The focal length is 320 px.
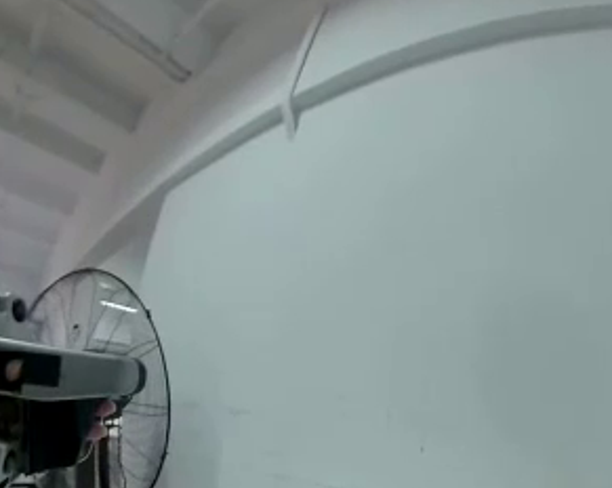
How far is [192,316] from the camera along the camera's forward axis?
127.7 cm

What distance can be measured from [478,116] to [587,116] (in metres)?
0.285

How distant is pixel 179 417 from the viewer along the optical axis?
1.103 metres

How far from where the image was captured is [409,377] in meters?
0.593

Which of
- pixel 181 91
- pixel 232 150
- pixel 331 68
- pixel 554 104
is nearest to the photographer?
pixel 554 104

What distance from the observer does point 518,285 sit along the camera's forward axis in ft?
1.736

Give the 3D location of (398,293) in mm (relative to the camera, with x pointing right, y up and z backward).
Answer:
(207, -108, -703)

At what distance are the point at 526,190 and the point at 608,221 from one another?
19.3 cm

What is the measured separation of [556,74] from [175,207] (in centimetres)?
182.4

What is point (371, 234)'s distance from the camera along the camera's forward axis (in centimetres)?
83.9

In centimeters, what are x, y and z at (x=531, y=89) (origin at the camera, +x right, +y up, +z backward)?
(56.3, 46.6, -73.2)

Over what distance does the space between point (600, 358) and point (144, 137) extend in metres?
3.730

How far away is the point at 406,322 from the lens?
0.655 metres

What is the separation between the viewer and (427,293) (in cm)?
65.3

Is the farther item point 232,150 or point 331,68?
point 232,150

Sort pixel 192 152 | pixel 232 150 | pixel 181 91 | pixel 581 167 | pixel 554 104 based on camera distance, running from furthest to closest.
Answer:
pixel 181 91 > pixel 192 152 > pixel 232 150 > pixel 554 104 > pixel 581 167

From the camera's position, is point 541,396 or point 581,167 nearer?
point 541,396

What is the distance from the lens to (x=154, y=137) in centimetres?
284.5

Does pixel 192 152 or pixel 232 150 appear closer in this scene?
pixel 232 150

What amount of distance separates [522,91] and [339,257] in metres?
0.685

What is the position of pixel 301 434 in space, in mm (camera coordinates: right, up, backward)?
(-33, -459, -709)

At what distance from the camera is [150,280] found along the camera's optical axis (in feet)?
5.712

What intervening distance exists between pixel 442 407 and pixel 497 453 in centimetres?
14.1
